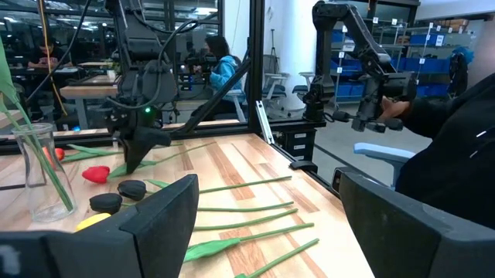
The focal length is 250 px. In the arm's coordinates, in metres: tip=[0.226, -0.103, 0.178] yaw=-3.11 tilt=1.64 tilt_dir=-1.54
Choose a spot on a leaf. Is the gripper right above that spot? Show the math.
Leaf: at (205, 249)
Spot straight below the gripper: below the image
Offset right in the image ≈ -0.064 m
Offset up in the image ≈ 0.189 m
Image right, in the arm's axes = (cos(yaw), sin(yaw)) = (cos(-3.11), sin(-3.11)) = (-1.000, -0.032)
Image up, in the arm's axes = (-sin(yaw), cos(yaw)) = (0.032, -1.000)
Move = offset right * image right + offset up * image up = -0.064 * (-1.000, -0.032) + 0.189 * (0.032, -1.000) = (0.070, -0.187) m
New position = tip + move = (0.226, -0.103) + (0.070, -0.187) = (0.296, -0.290) m
Length of the move = sqrt(0.070^2 + (-0.187)^2) = 0.200 m
Lined up (within 0.02 m)? 0.200 >= 0.02, so no
